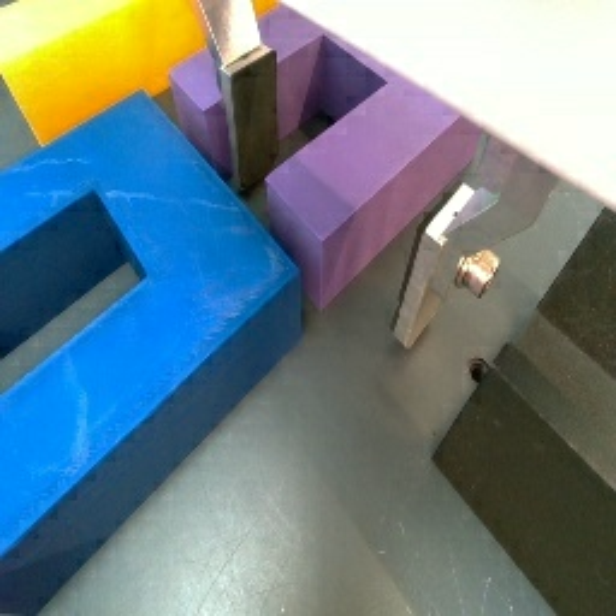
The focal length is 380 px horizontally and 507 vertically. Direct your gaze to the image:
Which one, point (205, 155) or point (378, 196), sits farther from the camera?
point (205, 155)

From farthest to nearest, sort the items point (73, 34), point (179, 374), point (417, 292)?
point (73, 34), point (417, 292), point (179, 374)

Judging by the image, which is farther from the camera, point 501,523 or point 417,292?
point 417,292

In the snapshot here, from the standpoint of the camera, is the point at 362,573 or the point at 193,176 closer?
the point at 362,573

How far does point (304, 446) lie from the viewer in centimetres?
12.2

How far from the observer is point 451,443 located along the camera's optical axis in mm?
105

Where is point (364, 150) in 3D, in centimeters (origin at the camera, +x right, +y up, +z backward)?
(2.3, 4.4, -13.7)

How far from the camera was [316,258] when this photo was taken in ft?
0.417

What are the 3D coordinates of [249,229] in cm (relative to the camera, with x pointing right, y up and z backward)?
(-1.7, 1.9, -12.1)

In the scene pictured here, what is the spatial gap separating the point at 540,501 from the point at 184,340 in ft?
0.304

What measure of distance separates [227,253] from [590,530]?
103mm

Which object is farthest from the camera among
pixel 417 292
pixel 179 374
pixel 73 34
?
pixel 73 34

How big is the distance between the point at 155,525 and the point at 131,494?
0.036 feet

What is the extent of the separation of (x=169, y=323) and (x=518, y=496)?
97 mm

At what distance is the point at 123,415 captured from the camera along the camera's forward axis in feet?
0.314

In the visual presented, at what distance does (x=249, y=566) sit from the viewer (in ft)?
0.352

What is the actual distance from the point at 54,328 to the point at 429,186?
15.6cm

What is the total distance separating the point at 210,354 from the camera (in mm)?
103

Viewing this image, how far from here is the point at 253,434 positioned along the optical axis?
0.406ft

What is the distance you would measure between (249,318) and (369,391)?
0.048m

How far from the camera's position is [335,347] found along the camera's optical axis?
13.7 centimetres

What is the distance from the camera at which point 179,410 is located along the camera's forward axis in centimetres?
10.5

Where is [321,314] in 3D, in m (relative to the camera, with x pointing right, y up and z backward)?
(0.008, -0.001, -0.143)
